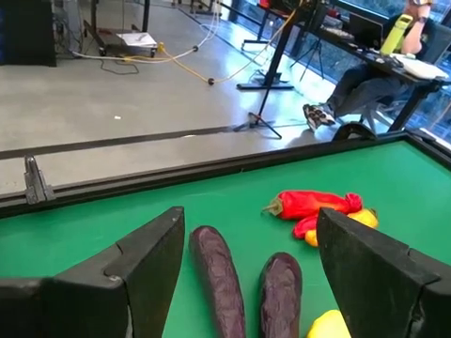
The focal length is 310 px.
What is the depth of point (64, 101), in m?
1.94
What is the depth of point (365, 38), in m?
1.93
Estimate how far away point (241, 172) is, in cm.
47.3
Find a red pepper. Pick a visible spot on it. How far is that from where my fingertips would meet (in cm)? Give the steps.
Where the fingertips would meet: pixel (245, 225), depth ≈ 11.0 cm
Red pepper: pixel (296, 205), depth ≈ 40.0 cm
Forward = object depth − fingertip depth = 40.0 − 11.0 = 29.0 cm
Right of the fingertips ≈ 9.4 cm
Down from the fingertips ≈ 2.4 cm
Distance = √(forward² + right² + down²) = √(29.0² + 9.4² + 2.4²) = 30.6 cm
